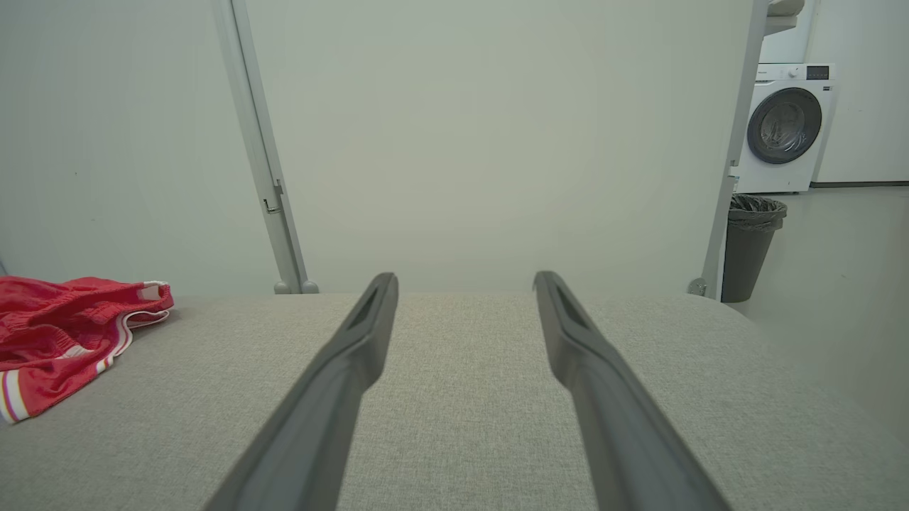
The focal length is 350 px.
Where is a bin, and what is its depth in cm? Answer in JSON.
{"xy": [755, 244], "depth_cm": 103.3}
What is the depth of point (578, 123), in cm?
67.5
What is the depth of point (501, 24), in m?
0.63
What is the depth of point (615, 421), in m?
0.06
